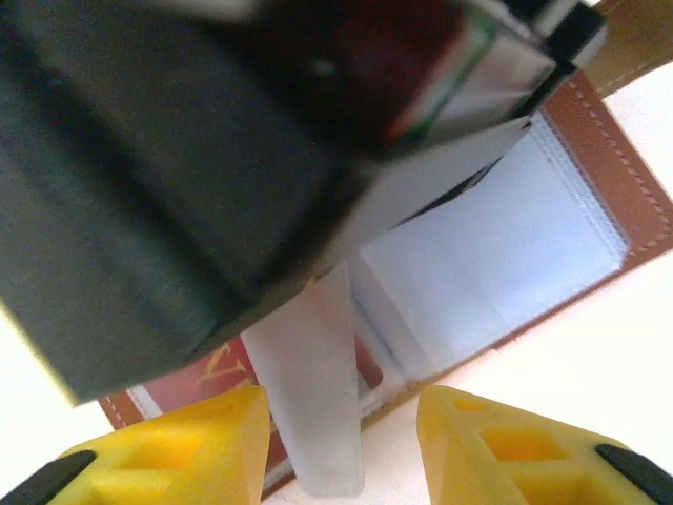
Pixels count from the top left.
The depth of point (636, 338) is 0.122m.
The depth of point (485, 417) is 0.073m.
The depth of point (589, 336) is 0.122m.
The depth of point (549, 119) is 0.111m.
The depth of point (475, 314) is 0.121m.
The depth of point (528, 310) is 0.120m.
